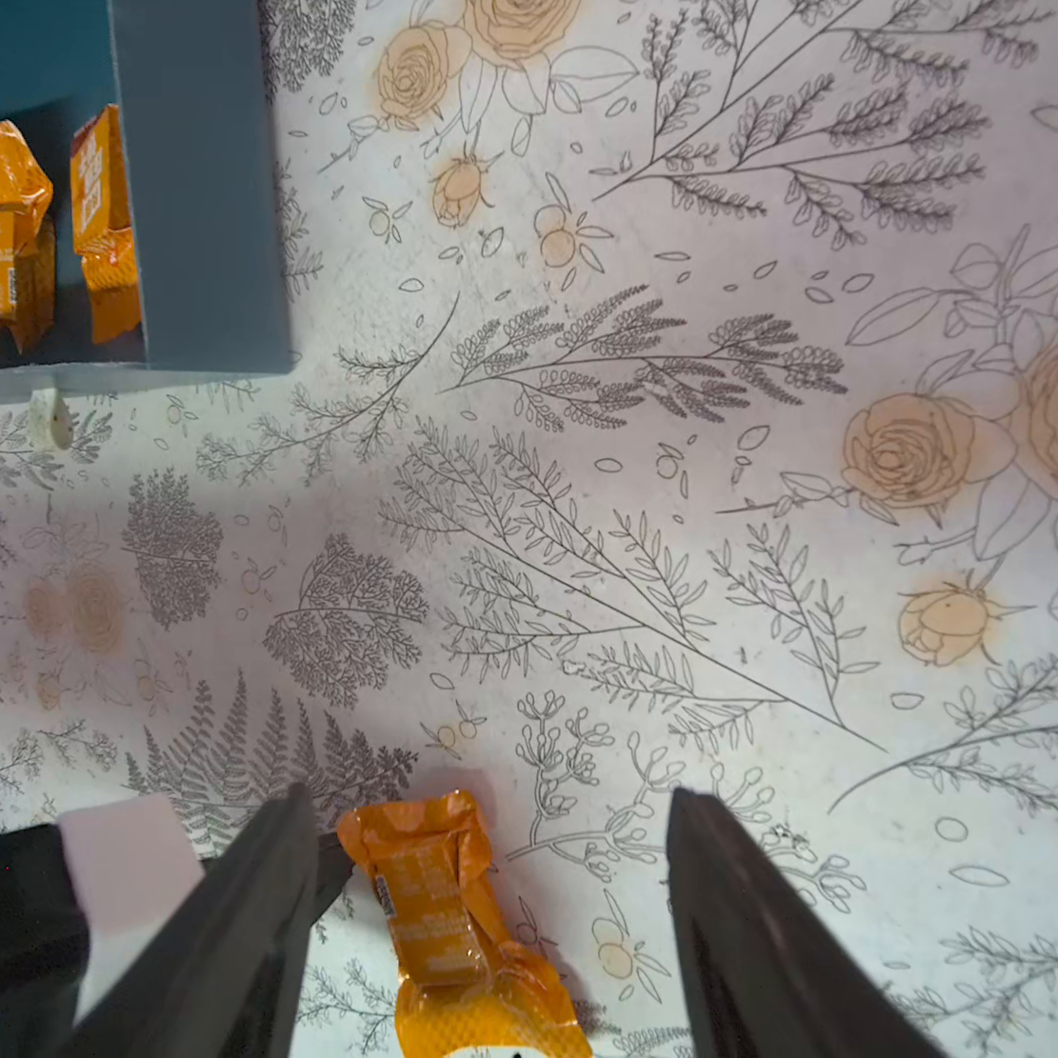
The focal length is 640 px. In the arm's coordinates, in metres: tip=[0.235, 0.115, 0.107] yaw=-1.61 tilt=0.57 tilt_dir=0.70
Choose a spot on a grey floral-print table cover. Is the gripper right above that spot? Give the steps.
Grey floral-print table cover: pixel (824, 452)
Spot straight below the gripper: (626, 640)
Gap right in the image: about 0.051 m
Gap up in the image: about 0.053 m
Image right, in the arm's axes = (cos(yaw), sin(yaw)) = (cos(-1.61), sin(-1.61)) = (-0.039, -0.999)
Image up, in the arm's axes = (-sin(yaw), cos(yaw)) = (0.999, -0.039)
Move = gap right * image right + gap up * image up = 0.051 * (-0.039, -0.999) + 0.053 * (0.999, -0.039) = (0.051, -0.053) m
Goal = tip + move = (0.235, 0.115) + (0.051, -0.053) = (0.286, 0.062) m
Length of the move = sqrt(0.051^2 + (-0.053)^2) = 0.074 m
Lined up (within 0.02 m)? 0.074 >= 0.02, so no
